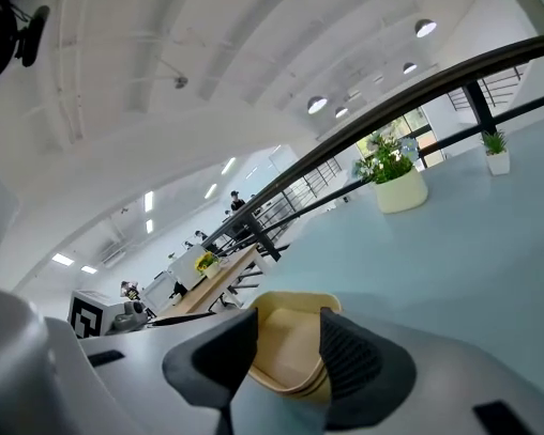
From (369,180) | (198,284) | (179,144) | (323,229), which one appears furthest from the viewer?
(179,144)

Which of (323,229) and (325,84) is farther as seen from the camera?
(325,84)

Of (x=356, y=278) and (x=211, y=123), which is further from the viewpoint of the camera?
(x=211, y=123)

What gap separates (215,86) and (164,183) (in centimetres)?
237.6

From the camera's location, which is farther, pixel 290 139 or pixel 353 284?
pixel 290 139

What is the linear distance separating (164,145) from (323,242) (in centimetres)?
306.7

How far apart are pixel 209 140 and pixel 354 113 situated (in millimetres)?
5399

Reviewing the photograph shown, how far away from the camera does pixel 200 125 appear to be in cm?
294.8

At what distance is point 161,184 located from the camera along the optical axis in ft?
7.609

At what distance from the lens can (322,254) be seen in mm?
390

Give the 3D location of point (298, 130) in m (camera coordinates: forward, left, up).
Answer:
(5.129, -0.840, 2.970)

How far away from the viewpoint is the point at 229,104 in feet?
11.724

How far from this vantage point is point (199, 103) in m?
3.014

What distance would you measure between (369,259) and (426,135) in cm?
727.1

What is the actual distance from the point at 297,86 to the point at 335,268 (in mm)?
5296

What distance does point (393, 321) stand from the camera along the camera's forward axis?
134 mm

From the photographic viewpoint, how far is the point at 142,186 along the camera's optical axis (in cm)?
207.0

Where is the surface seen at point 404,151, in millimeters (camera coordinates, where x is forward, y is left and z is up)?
(246, -254, 136)

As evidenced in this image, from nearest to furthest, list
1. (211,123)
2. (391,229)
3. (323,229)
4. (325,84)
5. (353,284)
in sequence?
1. (353,284)
2. (391,229)
3. (323,229)
4. (211,123)
5. (325,84)

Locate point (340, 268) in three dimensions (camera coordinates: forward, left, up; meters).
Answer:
(0.295, -0.135, -0.103)

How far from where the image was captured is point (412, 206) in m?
0.282

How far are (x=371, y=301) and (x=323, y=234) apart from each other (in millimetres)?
323

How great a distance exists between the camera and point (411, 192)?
0.904 feet
